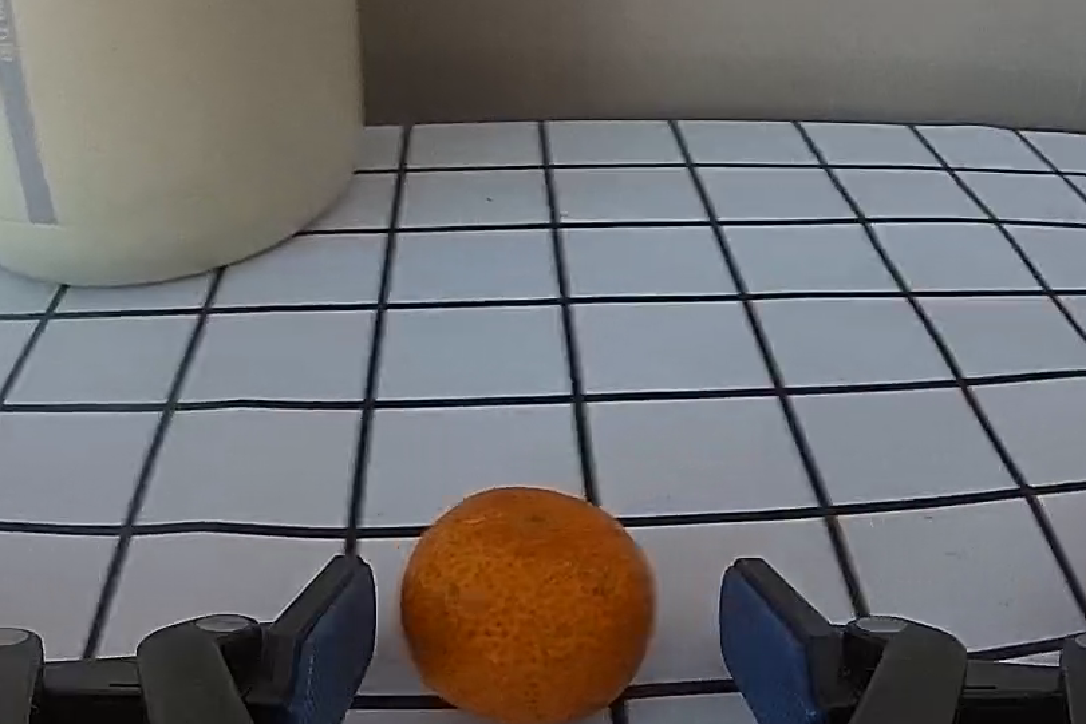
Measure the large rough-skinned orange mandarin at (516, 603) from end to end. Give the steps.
Physical size ≈ 3.4 cm
Edges: (408, 567), (645, 646)
Apparent size = √((645 - 408)² + (646 - 567)²) = 250 px
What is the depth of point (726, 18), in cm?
36.1
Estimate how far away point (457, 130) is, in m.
0.34
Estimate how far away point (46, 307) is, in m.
0.25
